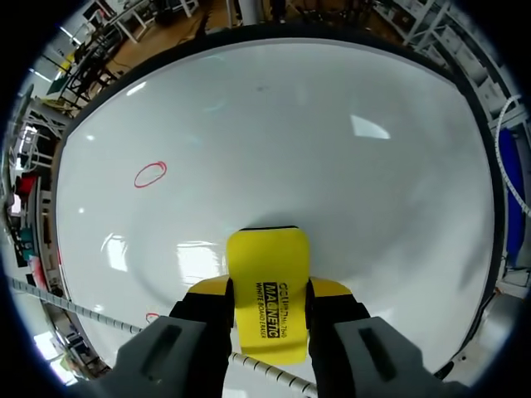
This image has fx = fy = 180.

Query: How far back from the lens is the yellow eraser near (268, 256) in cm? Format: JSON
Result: {"value_cm": 9.3}
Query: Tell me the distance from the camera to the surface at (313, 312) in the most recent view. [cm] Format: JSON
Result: {"value_cm": 6.5}
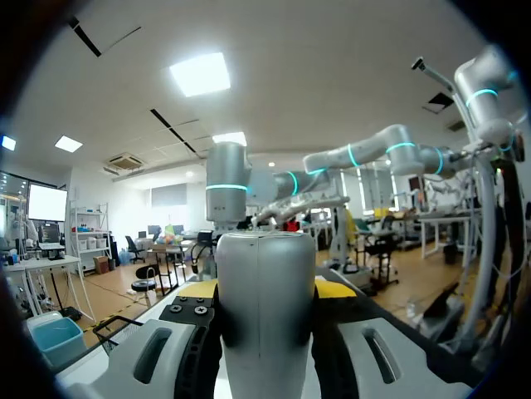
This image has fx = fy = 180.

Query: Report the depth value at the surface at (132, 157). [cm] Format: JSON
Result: {"value_cm": 294.6}
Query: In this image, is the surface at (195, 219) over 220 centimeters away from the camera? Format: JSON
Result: {"value": true}
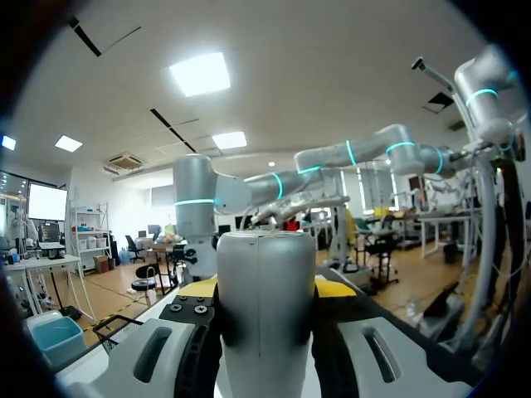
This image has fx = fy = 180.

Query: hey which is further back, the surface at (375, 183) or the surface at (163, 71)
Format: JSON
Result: {"value": "surface at (375, 183)"}
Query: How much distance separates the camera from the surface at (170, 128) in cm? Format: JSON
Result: {"value_cm": 237.5}
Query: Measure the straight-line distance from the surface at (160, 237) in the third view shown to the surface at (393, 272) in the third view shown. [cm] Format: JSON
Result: {"value_cm": 338.5}
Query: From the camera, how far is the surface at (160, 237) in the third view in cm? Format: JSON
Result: {"value_cm": 199.2}
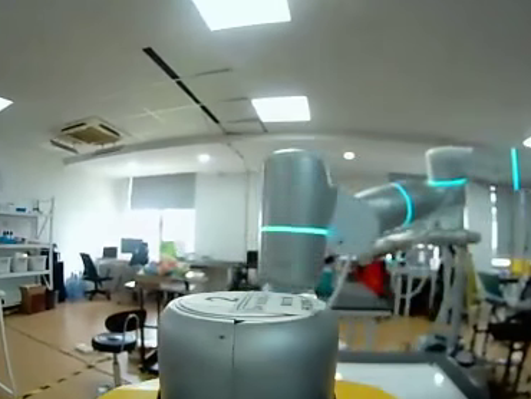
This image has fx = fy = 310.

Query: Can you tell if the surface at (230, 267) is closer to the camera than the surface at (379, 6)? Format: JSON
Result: {"value": false}
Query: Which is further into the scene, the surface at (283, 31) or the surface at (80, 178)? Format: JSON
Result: {"value": "surface at (80, 178)"}
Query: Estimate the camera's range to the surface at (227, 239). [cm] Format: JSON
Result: {"value_cm": 494.3}
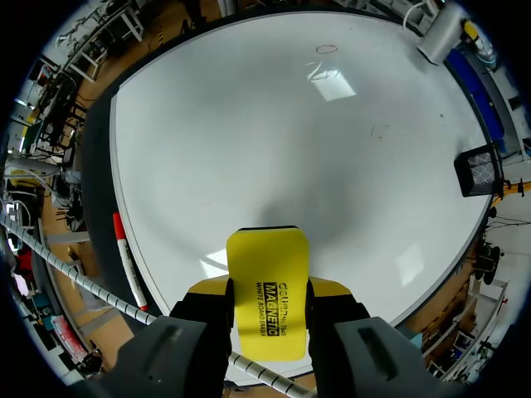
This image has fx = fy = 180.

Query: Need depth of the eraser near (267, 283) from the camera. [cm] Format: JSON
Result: {"value_cm": 9.4}
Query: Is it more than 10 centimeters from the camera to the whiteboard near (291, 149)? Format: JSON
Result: {"value": true}
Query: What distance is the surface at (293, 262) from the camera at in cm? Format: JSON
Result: {"value_cm": 9.4}
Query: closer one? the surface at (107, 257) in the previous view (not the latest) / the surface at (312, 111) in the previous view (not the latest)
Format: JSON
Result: {"value": "surface at (312, 111) in the previous view (not the latest)"}
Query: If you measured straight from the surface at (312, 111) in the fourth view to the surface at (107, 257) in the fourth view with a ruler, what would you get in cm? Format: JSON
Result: {"value_cm": 437.8}
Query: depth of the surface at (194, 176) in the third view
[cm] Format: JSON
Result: {"value_cm": 36.4}
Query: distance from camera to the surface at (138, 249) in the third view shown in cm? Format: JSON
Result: {"value_cm": 401.9}
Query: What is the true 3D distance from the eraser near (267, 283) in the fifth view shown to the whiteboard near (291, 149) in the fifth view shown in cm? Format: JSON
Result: {"value_cm": 13.4}
